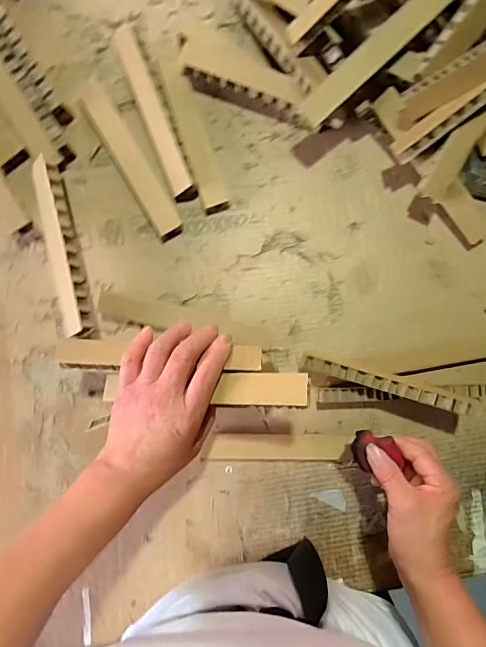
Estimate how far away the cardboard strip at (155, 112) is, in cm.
49.1
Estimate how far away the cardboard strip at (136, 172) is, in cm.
50.2
